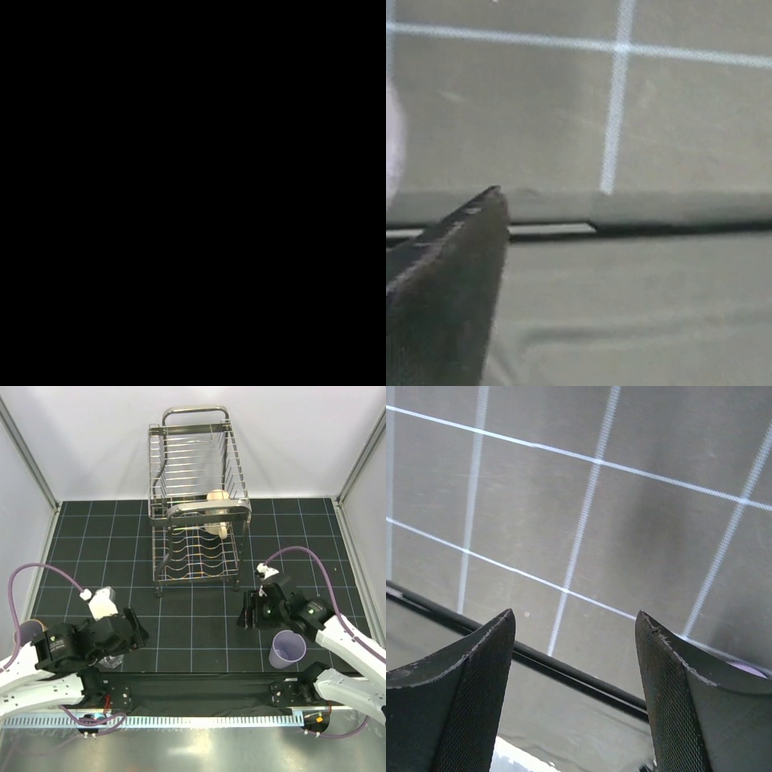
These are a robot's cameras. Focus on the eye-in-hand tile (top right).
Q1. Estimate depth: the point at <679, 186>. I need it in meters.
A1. 0.331 meters

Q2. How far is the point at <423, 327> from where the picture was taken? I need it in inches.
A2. 4.2 inches

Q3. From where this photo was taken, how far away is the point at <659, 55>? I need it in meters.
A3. 0.306 meters

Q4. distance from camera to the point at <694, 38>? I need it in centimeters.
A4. 30.7 centimeters

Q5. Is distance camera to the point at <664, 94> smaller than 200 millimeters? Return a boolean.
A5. false

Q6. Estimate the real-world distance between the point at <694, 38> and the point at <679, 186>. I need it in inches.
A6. 3.0 inches

